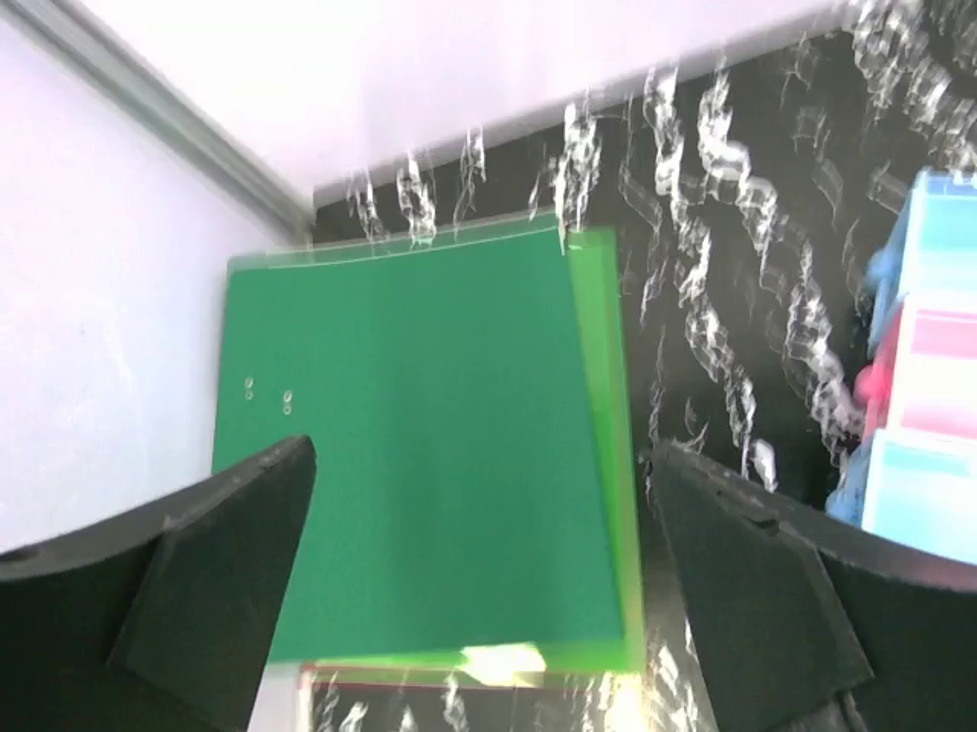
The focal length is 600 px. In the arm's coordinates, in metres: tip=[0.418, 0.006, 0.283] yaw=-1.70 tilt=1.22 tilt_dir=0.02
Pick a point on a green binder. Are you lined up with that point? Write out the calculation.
Green binder: pixel (425, 365)
Going straight down, the gripper lands at: (633, 526)
Error right in the picture ~ -0.141 m
Error up in the picture ~ 0.118 m
Picture right, in the arm's axes = (cos(yaw), sin(yaw)) = (cos(-1.70), sin(-1.70)) = (-0.129, -0.992)
Picture up, in the arm's axes = (-sin(yaw), cos(yaw)) = (0.992, -0.129)
Move = error right * picture right + error up * picture up = -0.141 * (-0.129, -0.992) + 0.118 * (0.992, -0.129) = (0.135, 0.125) m
Target = tip + move = (0.418, 0.006) + (0.135, 0.125) = (0.553, 0.131) m
Distance to move = sqrt(0.135**2 + 0.125**2) = 0.184 m
Lined up (within 0.02 m)? 0.184 >= 0.02, so no
